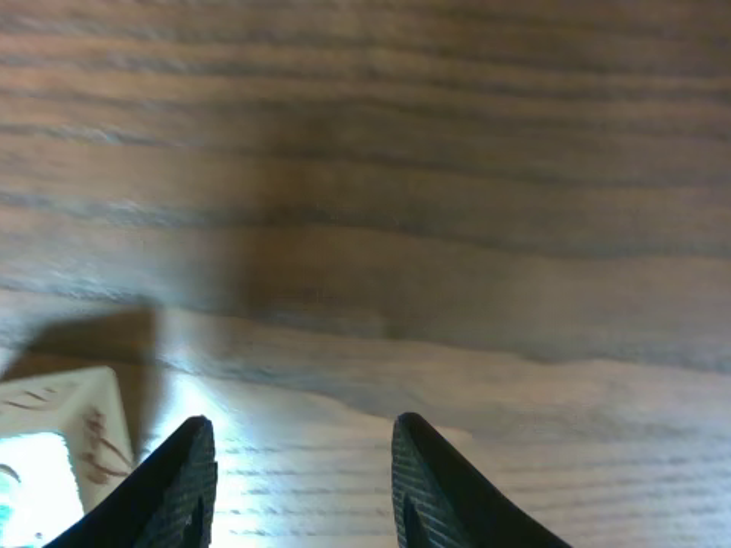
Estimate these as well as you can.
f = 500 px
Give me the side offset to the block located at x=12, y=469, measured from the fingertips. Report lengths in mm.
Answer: 53 to the left
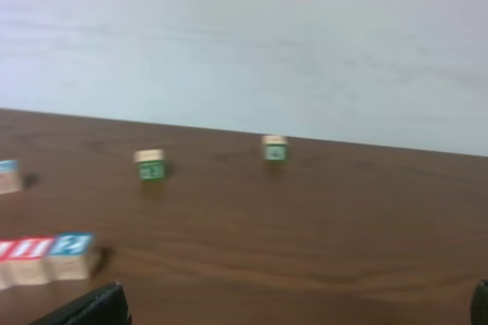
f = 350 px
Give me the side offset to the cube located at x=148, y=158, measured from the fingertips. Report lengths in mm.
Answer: 190 to the left
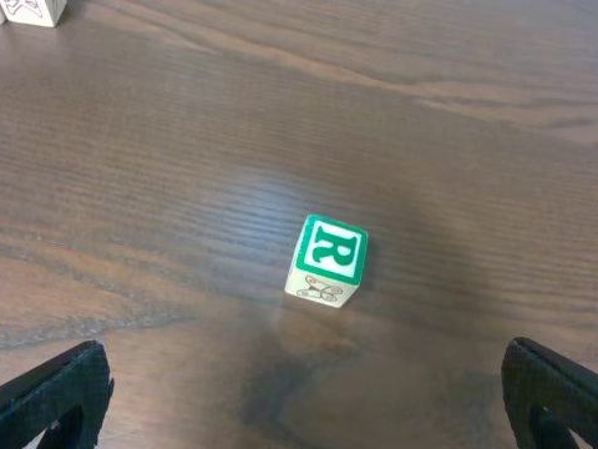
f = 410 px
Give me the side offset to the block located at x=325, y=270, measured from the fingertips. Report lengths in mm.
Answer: 11 to the right
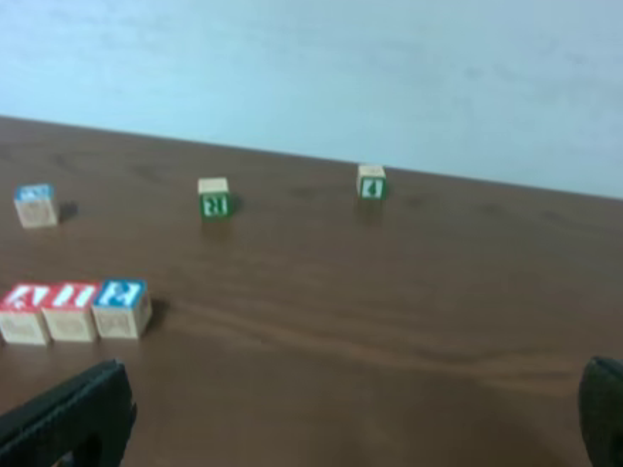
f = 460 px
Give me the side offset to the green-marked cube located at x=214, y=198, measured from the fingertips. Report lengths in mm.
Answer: 137 to the left
